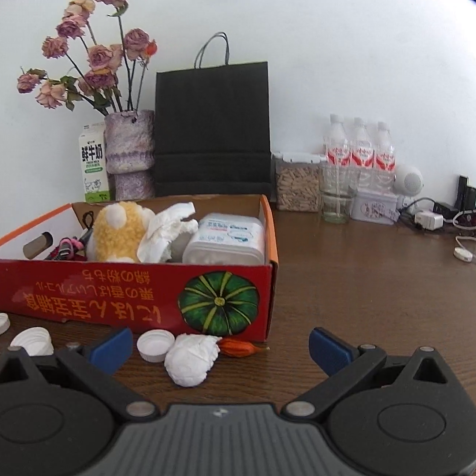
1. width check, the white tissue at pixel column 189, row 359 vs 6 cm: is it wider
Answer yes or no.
no
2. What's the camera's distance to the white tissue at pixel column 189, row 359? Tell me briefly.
Somewhere near 17.6 cm.
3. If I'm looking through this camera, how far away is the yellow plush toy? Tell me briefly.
22.2 cm from the camera.
